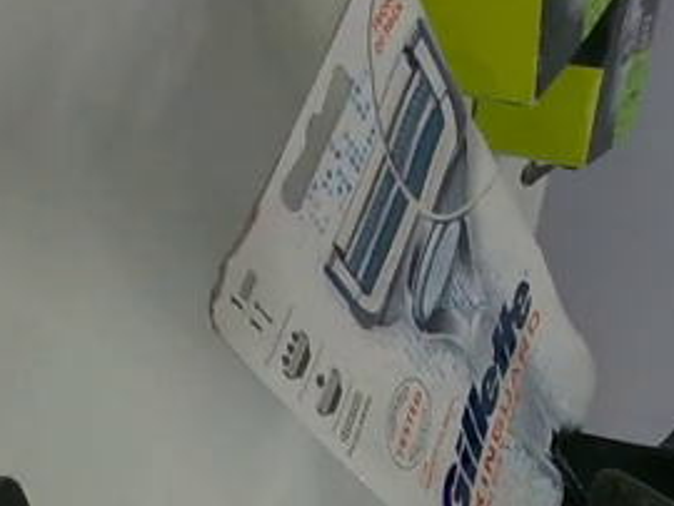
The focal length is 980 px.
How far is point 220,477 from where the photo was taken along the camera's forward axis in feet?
1.030

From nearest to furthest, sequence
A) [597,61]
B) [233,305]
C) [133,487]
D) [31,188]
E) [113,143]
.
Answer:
[233,305] → [31,188] → [113,143] → [133,487] → [597,61]

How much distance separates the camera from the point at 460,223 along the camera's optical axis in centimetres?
26.0

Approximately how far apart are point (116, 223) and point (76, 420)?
0.163ft

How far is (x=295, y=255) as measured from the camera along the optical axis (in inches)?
7.91

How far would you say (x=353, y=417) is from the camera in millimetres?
219

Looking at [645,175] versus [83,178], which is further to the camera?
[645,175]

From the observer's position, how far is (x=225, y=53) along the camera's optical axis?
10.32 inches

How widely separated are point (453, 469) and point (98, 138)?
127 millimetres

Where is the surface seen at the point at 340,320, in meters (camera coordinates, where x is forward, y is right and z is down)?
(0.214, 0.001, 0.015)

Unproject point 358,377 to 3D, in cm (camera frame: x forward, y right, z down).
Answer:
(22.1, 0.5, 2.8)

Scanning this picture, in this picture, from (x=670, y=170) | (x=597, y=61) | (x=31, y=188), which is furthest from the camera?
(x=670, y=170)

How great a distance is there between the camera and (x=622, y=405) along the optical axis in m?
0.679

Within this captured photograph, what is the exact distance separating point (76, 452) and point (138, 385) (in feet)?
0.088

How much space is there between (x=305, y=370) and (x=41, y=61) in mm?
83

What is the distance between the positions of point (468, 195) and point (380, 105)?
50 millimetres

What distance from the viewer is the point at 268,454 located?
1.123 feet

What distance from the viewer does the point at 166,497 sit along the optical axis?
0.939 ft

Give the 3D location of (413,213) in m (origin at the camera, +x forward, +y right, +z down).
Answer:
(0.239, 0.018, -0.009)

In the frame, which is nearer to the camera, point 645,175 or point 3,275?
point 3,275

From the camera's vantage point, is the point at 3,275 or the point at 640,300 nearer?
the point at 3,275

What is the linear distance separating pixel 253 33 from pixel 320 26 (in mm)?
39

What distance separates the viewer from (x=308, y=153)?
0.668ft
